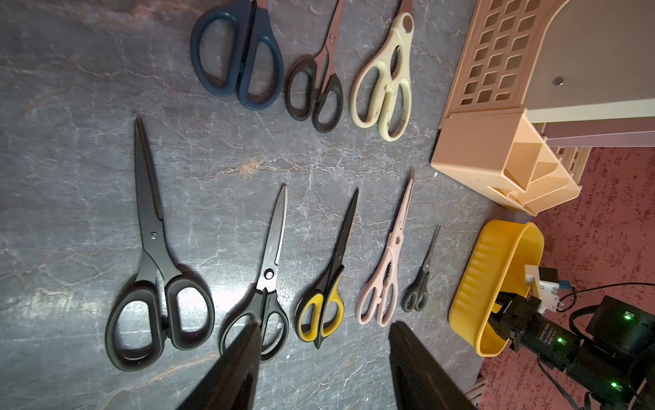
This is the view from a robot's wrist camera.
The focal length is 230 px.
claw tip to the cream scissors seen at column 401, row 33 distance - 27 cm.
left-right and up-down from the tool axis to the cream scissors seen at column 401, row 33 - Right by 8 cm, then up by 13 cm.
